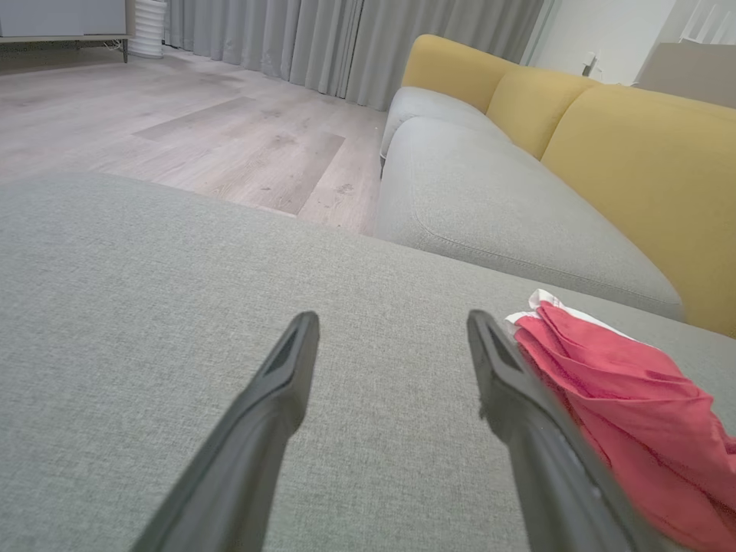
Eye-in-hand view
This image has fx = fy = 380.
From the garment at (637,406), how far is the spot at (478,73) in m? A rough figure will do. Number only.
2.8
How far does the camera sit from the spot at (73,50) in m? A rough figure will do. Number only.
2.4
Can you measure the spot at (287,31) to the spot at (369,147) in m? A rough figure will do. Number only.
1.8
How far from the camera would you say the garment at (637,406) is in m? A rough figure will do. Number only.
0.2
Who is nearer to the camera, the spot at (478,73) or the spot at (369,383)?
spot at (369,383)
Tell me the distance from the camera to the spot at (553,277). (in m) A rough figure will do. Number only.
0.6
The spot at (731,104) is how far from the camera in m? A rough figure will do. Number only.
1.1
